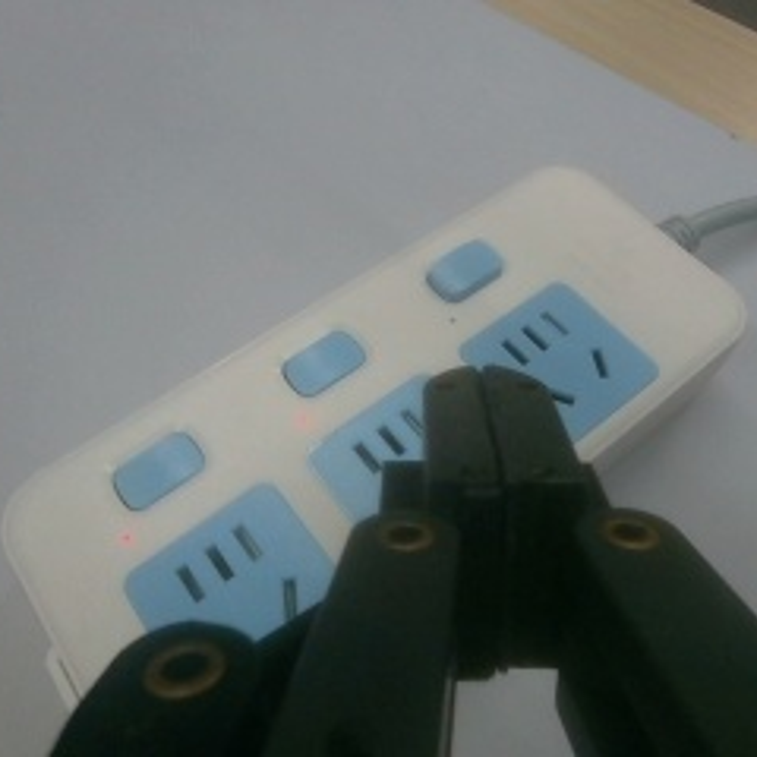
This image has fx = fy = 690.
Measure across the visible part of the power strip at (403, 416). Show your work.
Actual size ~ 16.6 cm
Endpoints: (46, 627), (682, 253)
Size in pixels = sqrt((682 - 46)**2 + (627 - 253)**2) = 738 px
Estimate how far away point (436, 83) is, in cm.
25.6
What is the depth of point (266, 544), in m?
0.135
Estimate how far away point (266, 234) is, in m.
0.216
